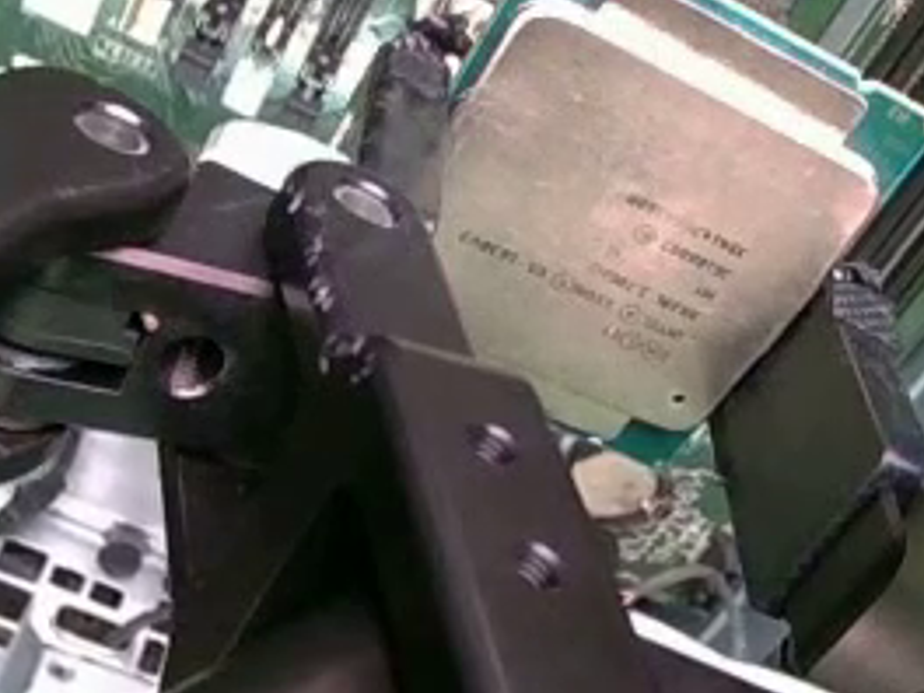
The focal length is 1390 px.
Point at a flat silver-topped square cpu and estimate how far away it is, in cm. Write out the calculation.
Location: (677, 260)
Edges: (455, 97), (808, 299)
Apparent size = sqrt((808 - 455)**2 + (299 - 97)**2) = 407 px
Physical size ~ 4.4 cm
Depth = focal length * physical size / apparent size = 1390 * 4.4 / 407 = 15.0 cm
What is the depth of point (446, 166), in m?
0.145
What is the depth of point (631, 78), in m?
0.140
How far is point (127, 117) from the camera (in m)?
0.110
